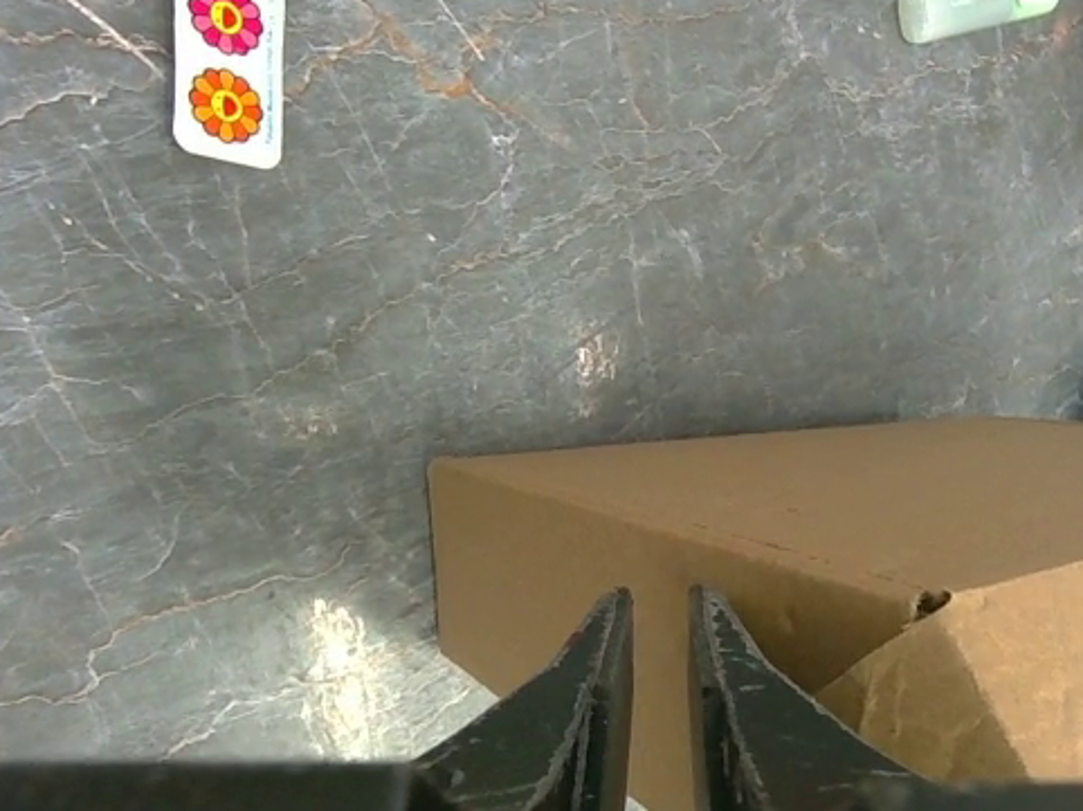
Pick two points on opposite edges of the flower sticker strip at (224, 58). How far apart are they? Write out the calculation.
Real size ≈ 2.5 cm
Edge pixels: (176, 58), (281, 58)
Size in pixels = 281 - 176 = 105 px
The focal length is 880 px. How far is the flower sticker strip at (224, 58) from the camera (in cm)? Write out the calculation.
Depth = focal length × real size / size in pixels = 880 × 2.5 / 105 = 21.0 cm
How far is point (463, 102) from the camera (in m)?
0.260
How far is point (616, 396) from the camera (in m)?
0.306
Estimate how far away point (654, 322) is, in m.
0.313
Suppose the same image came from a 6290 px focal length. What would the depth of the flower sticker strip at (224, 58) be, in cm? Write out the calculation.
Depth = focal length × real size / size in pixels = 6290 × 2.5 / 105 = 149.8 cm
